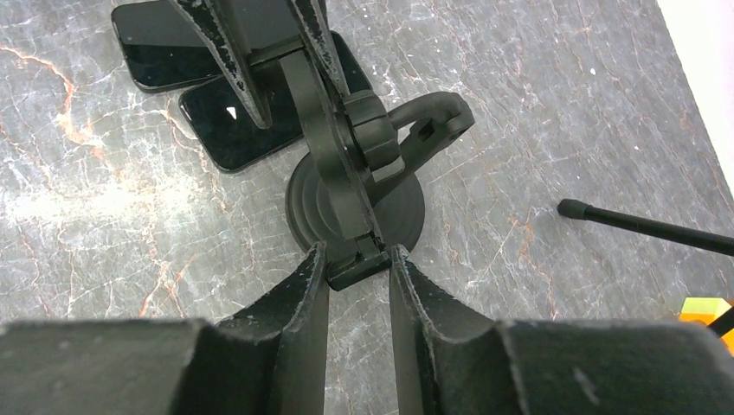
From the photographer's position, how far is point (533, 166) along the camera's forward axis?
367mm

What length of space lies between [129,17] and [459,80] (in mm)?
286

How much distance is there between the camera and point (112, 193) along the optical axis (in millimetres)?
261

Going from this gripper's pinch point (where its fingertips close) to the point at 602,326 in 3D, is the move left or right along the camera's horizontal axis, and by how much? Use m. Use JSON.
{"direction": "right", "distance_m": 0.023}

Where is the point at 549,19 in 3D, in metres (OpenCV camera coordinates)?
(0.209, -0.215, 0.420)

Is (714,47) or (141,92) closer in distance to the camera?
(141,92)

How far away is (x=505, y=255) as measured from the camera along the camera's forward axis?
0.336 metres

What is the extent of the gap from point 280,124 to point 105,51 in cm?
14.1

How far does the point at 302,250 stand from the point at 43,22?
25.4 centimetres

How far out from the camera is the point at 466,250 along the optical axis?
0.326 meters

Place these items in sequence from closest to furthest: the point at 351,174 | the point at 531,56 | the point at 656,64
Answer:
the point at 351,174 → the point at 531,56 → the point at 656,64

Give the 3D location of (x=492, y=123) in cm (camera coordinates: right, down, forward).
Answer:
(12.5, -8.4, 36.5)

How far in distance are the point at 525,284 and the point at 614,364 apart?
33.1 cm

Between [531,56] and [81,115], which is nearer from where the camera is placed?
[81,115]

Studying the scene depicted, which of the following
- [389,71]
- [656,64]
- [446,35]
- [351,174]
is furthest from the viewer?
[656,64]

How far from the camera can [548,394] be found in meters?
0.031

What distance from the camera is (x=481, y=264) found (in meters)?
0.327

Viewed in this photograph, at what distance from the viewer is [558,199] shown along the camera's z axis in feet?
1.202

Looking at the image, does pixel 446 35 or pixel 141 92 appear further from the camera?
pixel 446 35

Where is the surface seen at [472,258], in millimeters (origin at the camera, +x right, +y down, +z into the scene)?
(93, 44, 326)

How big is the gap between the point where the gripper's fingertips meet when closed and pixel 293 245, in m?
0.148

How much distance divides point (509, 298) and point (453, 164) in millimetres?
129

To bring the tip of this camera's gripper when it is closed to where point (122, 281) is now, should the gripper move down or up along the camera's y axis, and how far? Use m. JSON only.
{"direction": "down", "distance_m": 0.032}

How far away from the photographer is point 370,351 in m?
0.285

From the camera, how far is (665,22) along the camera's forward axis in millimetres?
477

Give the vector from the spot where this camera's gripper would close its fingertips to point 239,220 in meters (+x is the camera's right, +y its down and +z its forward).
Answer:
(-0.093, -0.008, 0.131)

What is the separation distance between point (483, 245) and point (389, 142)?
23.6 centimetres
